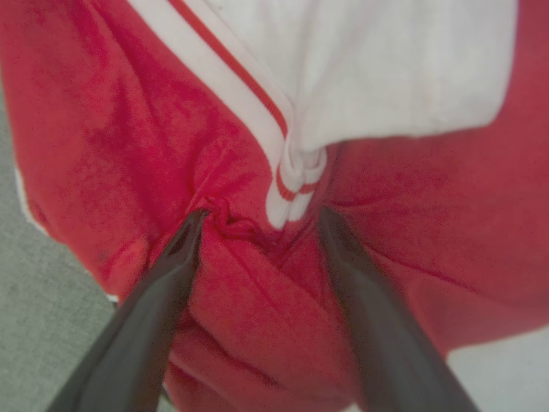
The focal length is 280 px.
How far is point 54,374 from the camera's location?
0.126 m

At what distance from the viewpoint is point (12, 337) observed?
0.417ft

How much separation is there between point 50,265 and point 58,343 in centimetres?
3.7

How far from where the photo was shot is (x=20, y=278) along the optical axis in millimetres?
121

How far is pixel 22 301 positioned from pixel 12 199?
0.153 ft

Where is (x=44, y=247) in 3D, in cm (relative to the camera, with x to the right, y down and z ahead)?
(-9.8, 1.8, 11.7)

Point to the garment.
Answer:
[425,240]

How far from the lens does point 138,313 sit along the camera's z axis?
0.065 metres

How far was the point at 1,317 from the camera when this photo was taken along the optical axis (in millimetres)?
126

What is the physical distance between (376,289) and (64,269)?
0.408 ft

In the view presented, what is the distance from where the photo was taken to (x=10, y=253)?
0.394 ft

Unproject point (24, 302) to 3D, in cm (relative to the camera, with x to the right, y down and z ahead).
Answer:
(-11.4, 4.4, 12.3)

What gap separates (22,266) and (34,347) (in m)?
0.039

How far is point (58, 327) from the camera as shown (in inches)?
4.82

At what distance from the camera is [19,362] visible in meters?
0.129
